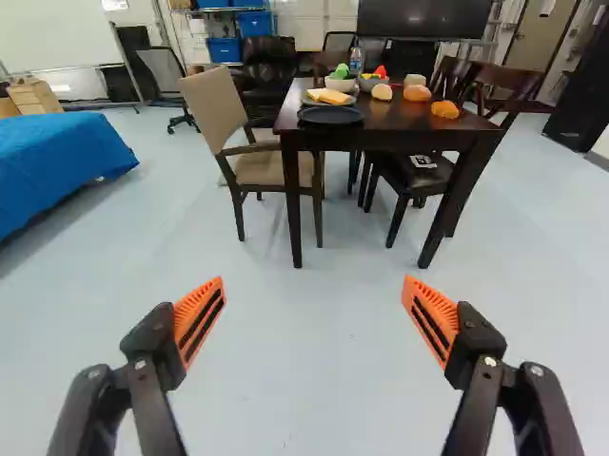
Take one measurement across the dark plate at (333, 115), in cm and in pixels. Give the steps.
Physical span ≈ 23.1 cm
Endpoints: (298, 115), (363, 115)
Span in the image = 363 - 298 = 65 px
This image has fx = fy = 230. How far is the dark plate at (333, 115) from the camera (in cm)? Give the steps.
Depth = focal length × physical span / span in the image = 230 × 23.1 / 65 = 81.7 cm
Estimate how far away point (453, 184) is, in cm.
90.1
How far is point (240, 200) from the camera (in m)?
1.163
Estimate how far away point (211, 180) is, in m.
1.866
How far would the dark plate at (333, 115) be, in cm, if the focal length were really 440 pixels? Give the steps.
Depth = focal length × physical span / span in the image = 440 × 23.1 / 65 = 156.4 cm
